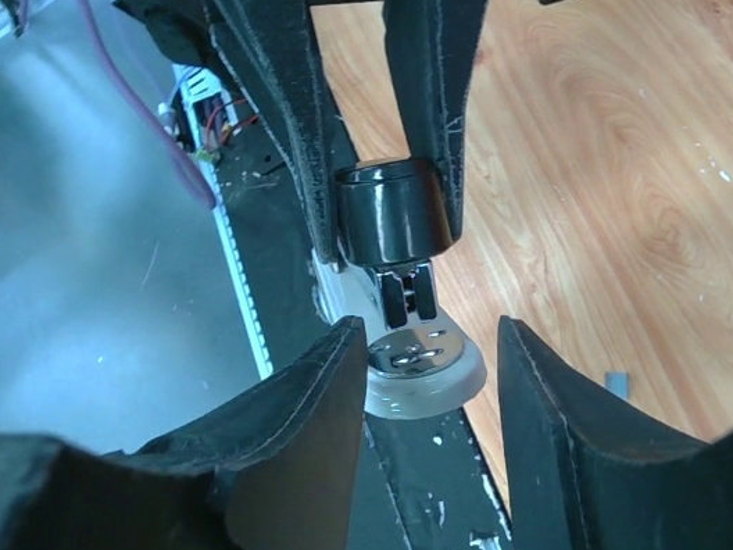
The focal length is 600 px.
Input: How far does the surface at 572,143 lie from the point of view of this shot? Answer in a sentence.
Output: From the viewpoint of this photo, the surface at 572,143 is 39.1 centimetres away.
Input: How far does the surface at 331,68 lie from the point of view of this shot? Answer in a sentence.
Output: From the viewpoint of this photo, the surface at 331,68 is 49.7 centimetres away.
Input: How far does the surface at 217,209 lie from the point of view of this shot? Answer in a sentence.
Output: From the viewpoint of this photo, the surface at 217,209 is 50.7 centimetres away.
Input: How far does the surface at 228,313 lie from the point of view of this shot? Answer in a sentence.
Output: From the viewpoint of this photo, the surface at 228,313 is 47.7 centimetres away.
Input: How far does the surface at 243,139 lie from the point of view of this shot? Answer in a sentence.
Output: From the viewpoint of this photo, the surface at 243,139 is 50.9 centimetres away.
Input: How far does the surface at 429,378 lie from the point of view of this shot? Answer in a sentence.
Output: From the viewpoint of this photo, the surface at 429,378 is 15.4 centimetres away.
